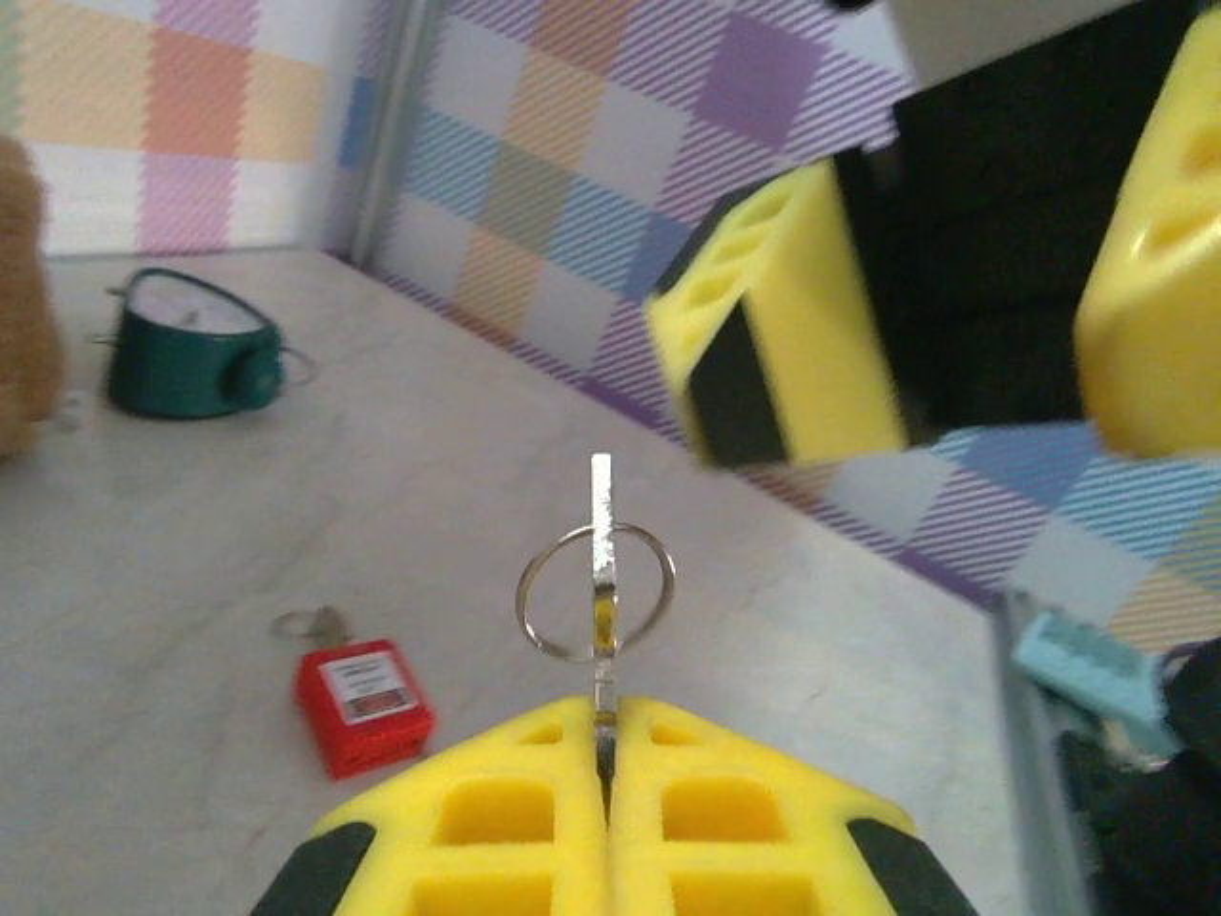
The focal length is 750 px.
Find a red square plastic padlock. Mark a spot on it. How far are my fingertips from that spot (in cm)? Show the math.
Where the fingertips would meet: pixel (606, 744), depth: about 9.3 cm
Red square plastic padlock: pixel (363, 701), depth: about 27.8 cm
Forward = object depth - fingertip depth = 27.8 - 9.3 = 18.5 cm
Right of the fingertips: about -8.9 cm
Down from the fingertips: about 5.4 cm
Total distance = sqrt(forward^2 + right^2 + down^2) = sqrt(18.5^2 + (-8.9)^2 + 5.4^2) = 21.2 cm
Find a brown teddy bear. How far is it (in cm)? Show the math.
Pixel: (31, 348)
Opposite edges: (32, 166), (32, 443)
Apparent size = 443 - 166 = 277 px
Physical size: about 12.2 cm
Distance from the camera = focal length * physical size / apparent size = 750 * 12.2 / 277 = 33.0 cm
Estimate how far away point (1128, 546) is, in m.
0.625
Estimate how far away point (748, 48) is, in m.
0.633
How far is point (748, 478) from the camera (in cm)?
73.4
